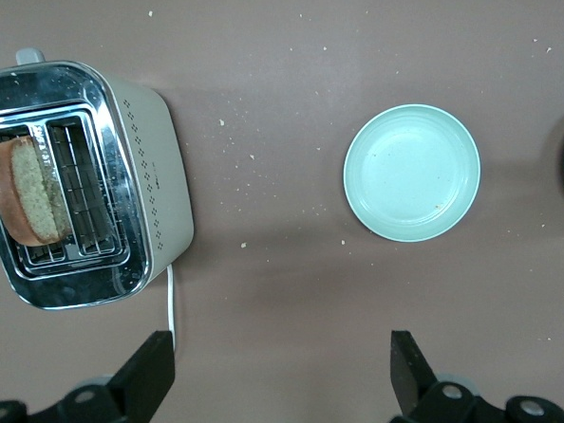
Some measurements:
Centering the claw on the slice near (32,205) means moving it 244 mm to the left and 41 mm up.
Ignoring sideways offset, the slice near (32,205) is ahead of the fingertips along the approach axis by 177 mm.
The gap from the gripper tips to the blue plate near (412,167) is around 430 mm.
The fingertips would come level with the toaster near (100,128) after a forward move of 202 mm.
Relative to where the gripper currently aims, the toaster near (100,128) lies 192 mm to the left and 114 mm up.
